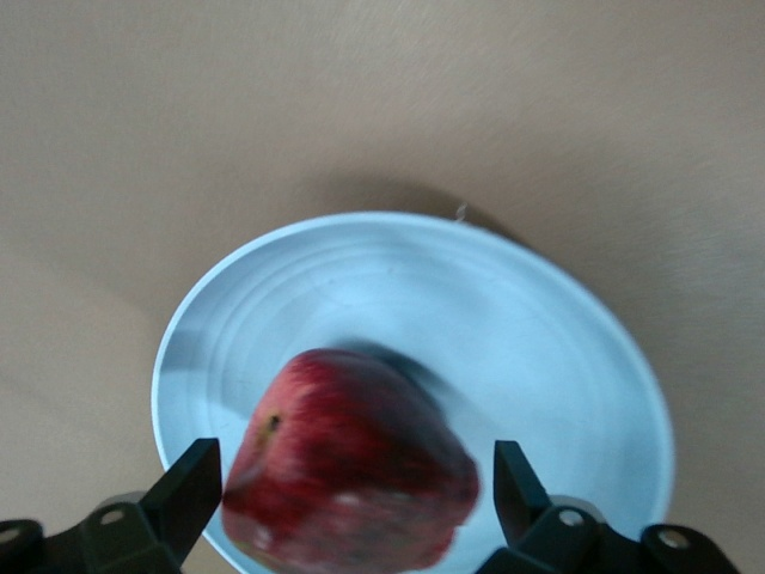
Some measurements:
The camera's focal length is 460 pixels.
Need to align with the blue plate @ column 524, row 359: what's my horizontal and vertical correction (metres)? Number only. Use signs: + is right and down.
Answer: [0.063, -0.036]
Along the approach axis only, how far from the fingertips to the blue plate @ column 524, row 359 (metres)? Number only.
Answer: 0.014
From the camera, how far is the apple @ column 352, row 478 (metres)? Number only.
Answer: 0.134
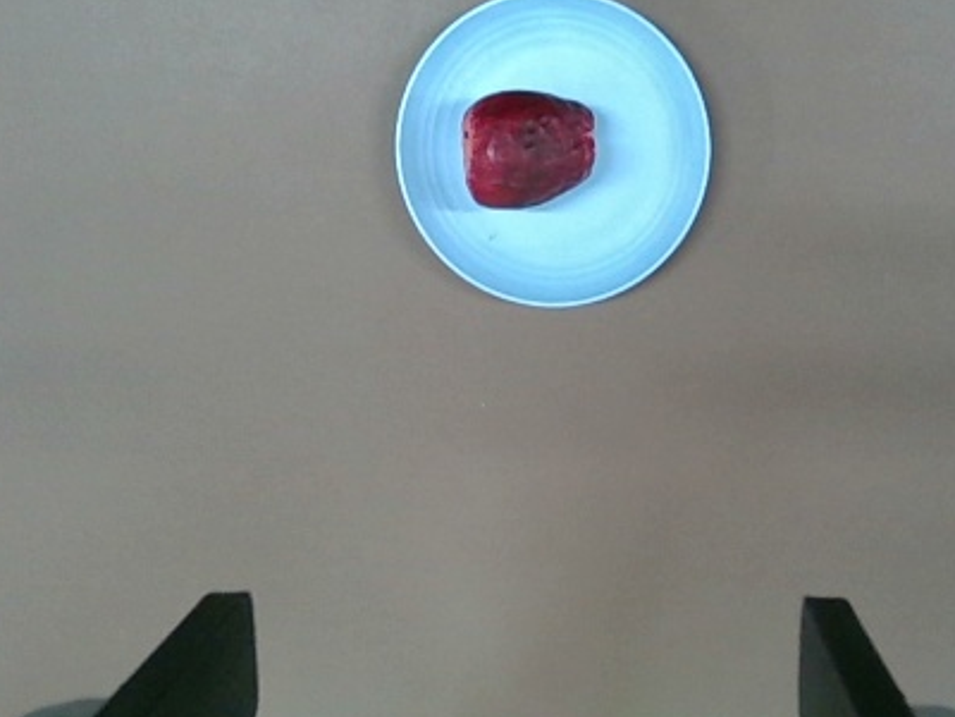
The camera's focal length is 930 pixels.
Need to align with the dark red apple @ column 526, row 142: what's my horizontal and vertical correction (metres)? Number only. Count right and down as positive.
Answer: [-0.025, -0.122]
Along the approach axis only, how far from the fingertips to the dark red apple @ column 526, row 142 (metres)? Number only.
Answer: 0.389
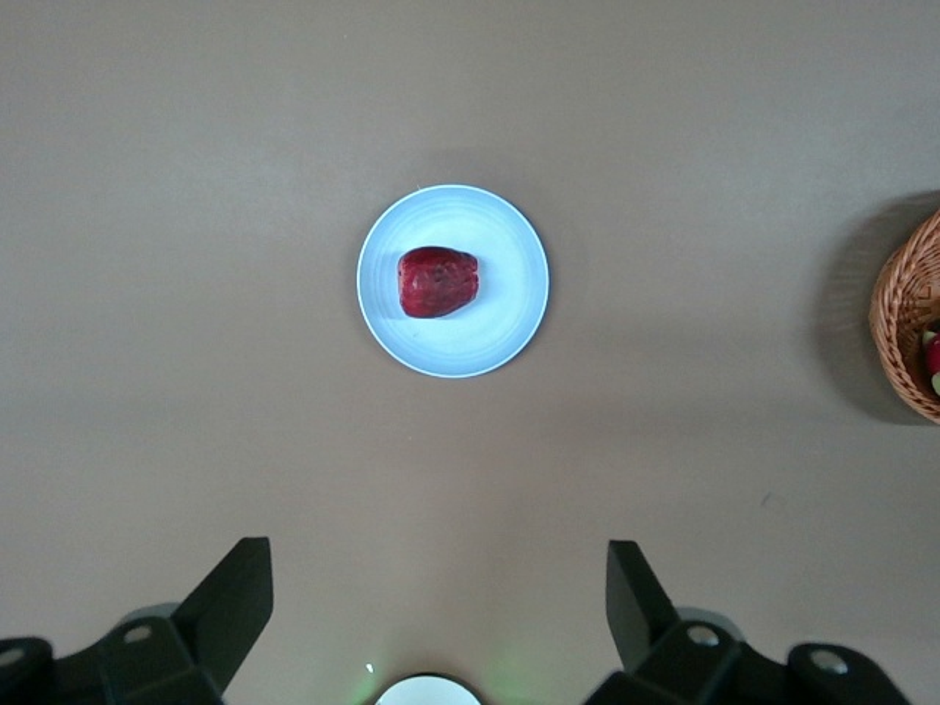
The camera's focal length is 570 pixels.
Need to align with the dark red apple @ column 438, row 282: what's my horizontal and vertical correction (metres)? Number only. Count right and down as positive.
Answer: [-0.025, -0.101]
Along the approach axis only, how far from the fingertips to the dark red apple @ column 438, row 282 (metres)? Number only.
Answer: 0.394
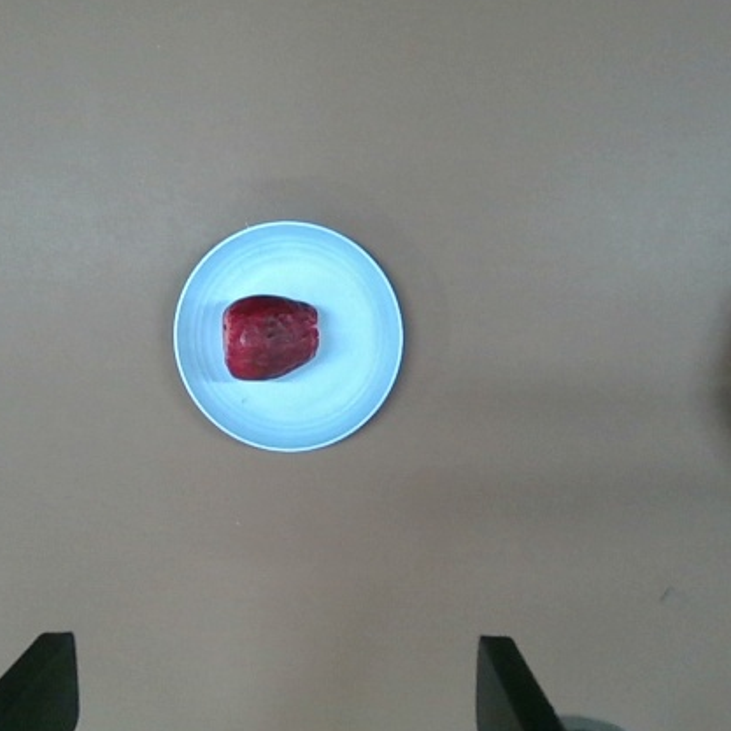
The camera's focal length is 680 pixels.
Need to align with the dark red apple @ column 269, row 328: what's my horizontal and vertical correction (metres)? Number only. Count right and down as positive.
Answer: [-0.031, -0.101]
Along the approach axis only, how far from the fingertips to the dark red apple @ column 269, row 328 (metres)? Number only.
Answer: 0.393
